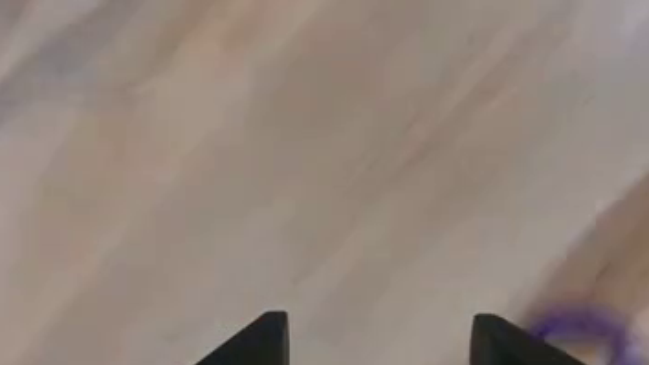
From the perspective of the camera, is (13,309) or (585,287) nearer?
(585,287)

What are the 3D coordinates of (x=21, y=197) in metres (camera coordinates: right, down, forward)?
(-0.131, 0.007, 0.259)

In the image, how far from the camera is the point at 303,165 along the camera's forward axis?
245mm

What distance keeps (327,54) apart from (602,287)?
0.478ft

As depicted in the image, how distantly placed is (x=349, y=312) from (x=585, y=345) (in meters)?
0.10

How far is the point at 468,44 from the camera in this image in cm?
23.4

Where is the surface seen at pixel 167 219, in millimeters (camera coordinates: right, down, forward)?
(-66, 16, 253)

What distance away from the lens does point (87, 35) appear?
24.8 cm

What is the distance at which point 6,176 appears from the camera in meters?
0.26

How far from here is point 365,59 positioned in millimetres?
238

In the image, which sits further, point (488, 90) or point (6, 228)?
point (6, 228)

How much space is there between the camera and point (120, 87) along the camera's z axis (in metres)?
0.25

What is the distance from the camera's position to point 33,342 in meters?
0.26

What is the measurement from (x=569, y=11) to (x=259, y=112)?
4.92 inches

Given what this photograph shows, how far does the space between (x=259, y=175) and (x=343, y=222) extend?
4.0 cm

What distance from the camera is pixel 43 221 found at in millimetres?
259

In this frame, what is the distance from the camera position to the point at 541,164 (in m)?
0.23

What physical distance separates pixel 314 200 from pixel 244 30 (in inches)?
2.87

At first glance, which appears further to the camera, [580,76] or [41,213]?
[41,213]

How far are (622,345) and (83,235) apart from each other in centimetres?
23.3

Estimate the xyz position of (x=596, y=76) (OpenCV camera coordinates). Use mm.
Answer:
(104, -40, 230)
